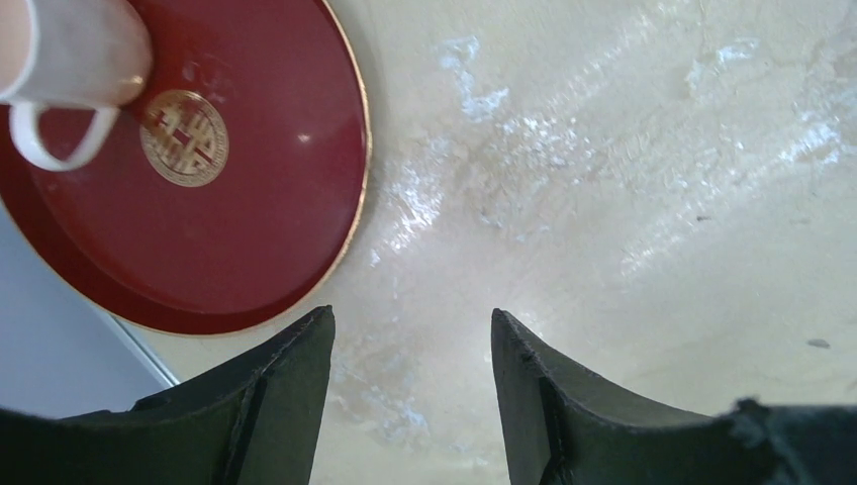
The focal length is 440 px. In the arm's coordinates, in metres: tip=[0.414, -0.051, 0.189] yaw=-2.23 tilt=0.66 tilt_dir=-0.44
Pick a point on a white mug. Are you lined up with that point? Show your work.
White mug: pixel (71, 61)
Where the gripper would land if it went straight down: (460, 232)
Error right in the picture ≈ -0.227 m
Error up in the picture ≈ 0.106 m
Picture right, in the arm's axes = (cos(yaw), sin(yaw)) = (cos(-2.23), sin(-2.23)) = (-0.612, -0.790)
Picture up, in the arm's axes = (-sin(yaw), cos(yaw)) = (0.790, -0.612)
Move = error right * picture right + error up * picture up = -0.227 * (-0.612, -0.790) + 0.106 * (0.790, -0.612) = (0.223, 0.114) m
Goal = tip + move = (0.414, -0.051) + (0.223, 0.114) = (0.637, 0.063) m
Length of the move = sqrt(0.223^2 + 0.114^2) = 0.250 m
Lined up (within 0.02 m)? 0.250 >= 0.02, so no
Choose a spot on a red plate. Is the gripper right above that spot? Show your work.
Red plate: pixel (202, 243)
Where the gripper would land if it went straight down: (460, 232)
Error right in the picture ≈ -0.205 m
Error up in the picture ≈ -0.015 m
Picture right, in the arm's axes = (cos(yaw), sin(yaw)) = (cos(-2.23), sin(-2.23)) = (-0.612, -0.790)
Picture up, in the arm's axes = (-sin(yaw), cos(yaw)) = (0.790, -0.612)
Move = error right * picture right + error up * picture up = -0.205 * (-0.612, -0.790) + (-0.015) * (0.790, -0.612) = (0.114, 0.171) m
Goal = tip + move = (0.414, -0.051) + (0.114, 0.171) = (0.528, 0.120) m
Length of the move = sqrt(0.114^2 + 0.171^2) = 0.206 m
Lined up (within 0.02 m)? 0.206 >= 0.02, so no
